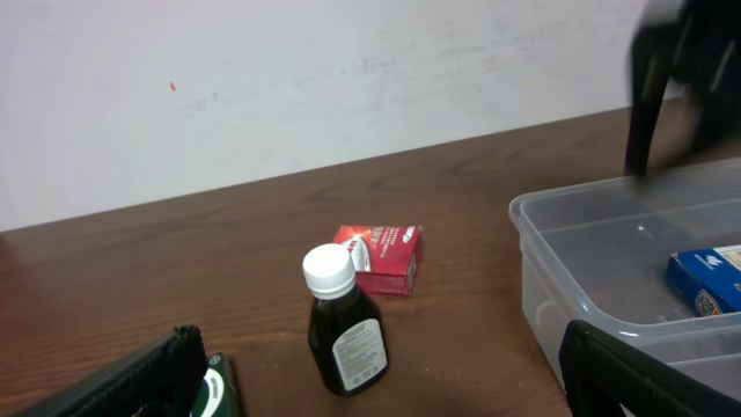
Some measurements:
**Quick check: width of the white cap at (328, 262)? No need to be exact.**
3 cm

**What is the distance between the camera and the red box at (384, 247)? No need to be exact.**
35 cm

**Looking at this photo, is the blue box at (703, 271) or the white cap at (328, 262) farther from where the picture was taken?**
the blue box

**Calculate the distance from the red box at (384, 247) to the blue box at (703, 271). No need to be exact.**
24 cm

